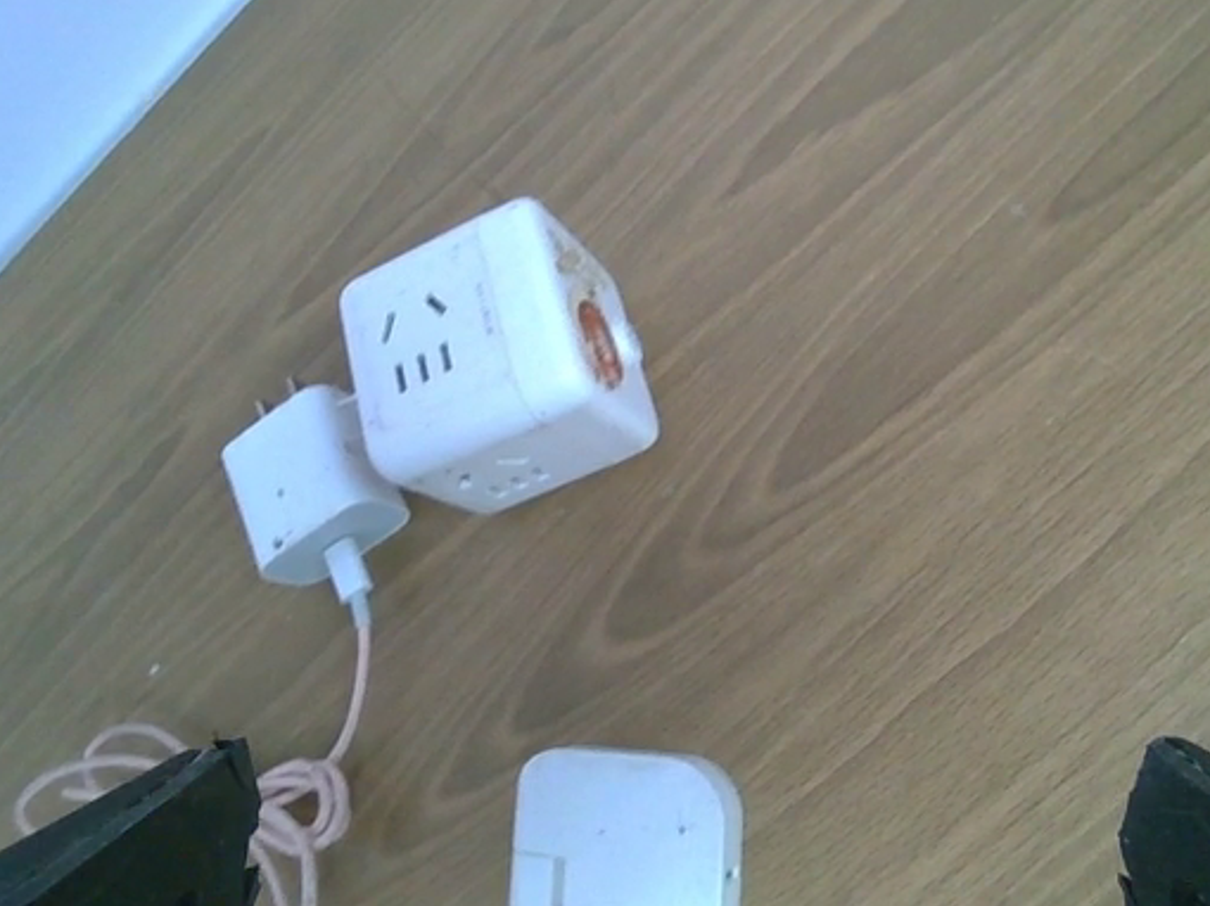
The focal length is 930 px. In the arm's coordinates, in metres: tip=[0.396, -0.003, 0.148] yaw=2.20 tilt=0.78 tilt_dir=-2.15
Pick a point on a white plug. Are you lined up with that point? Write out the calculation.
White plug: pixel (494, 342)
Going straight down, the gripper lands at: (878, 759)
Offset right in the image: about -0.072 m
Offset up in the image: about 0.093 m
Image right, in the arm's axes = (cos(yaw), sin(yaw)) = (cos(2.20), sin(2.20)) = (-0.589, 0.808)
Image up, in the arm's axes = (-sin(yaw), cos(yaw)) = (-0.808, -0.589)
Move = offset right * image right + offset up * image up = -0.072 * (-0.589, 0.808) + 0.093 * (-0.808, -0.589) = (-0.033, -0.113) m
Goal = tip + move = (0.396, -0.003) + (-0.033, -0.113) = (0.363, -0.116) m
Distance to move = sqrt((-0.033)^2 + (-0.113)^2) = 0.118 m
Lined up (within 0.02 m)? 0.118 >= 0.02, so no
